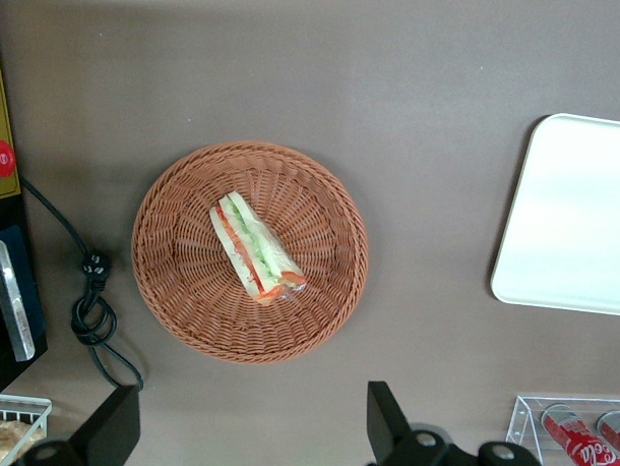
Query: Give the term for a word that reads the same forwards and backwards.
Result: A palindrome
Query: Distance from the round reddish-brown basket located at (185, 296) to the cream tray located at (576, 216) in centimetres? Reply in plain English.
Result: A string stretched from the cream tray located at (576, 216) to the round reddish-brown basket located at (185, 296) would measure 55.1 cm.
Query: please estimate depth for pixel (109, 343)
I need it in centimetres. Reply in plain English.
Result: The range from the camera to pixel (109, 343) is 57.4 cm.
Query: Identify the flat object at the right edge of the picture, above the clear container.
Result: It is a white rectangular tray with rounded corners.
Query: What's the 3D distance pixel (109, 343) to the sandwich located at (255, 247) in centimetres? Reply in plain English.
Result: A string stretched from pixel (109, 343) to the sandwich located at (255, 247) would measure 30.5 cm.
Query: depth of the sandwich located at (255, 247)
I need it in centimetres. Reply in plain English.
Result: The photo places the sandwich located at (255, 247) at a depth of 44.3 cm.
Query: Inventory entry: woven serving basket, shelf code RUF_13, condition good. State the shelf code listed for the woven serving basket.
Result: The shelf code is RUF_13.
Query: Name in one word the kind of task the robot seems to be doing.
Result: Sorting
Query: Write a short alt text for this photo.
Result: A wrapped sandwich lies in a round woven basket on a grey surface, with a white tray and red drink cans nearby.
